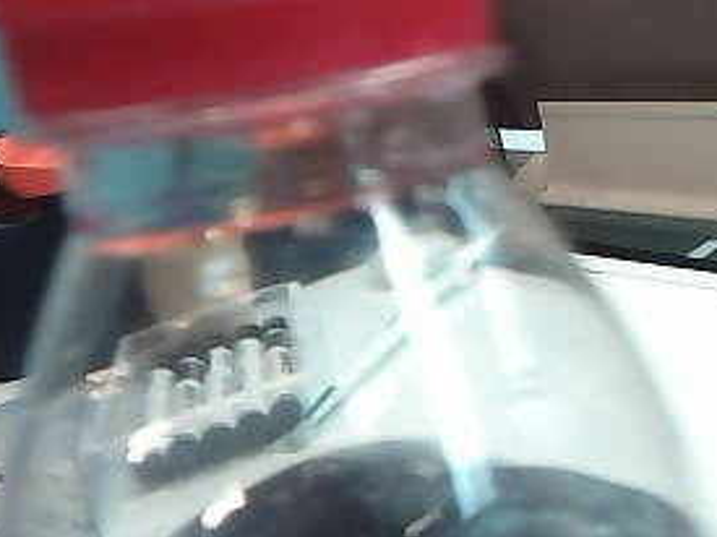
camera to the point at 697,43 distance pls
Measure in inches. 25.7 inches
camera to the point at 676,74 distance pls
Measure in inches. 26.6 inches
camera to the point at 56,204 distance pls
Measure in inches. 26.6 inches
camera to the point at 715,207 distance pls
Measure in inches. 25.2 inches
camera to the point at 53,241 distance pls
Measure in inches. 26.5 inches
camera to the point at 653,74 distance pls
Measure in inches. 27.2 inches
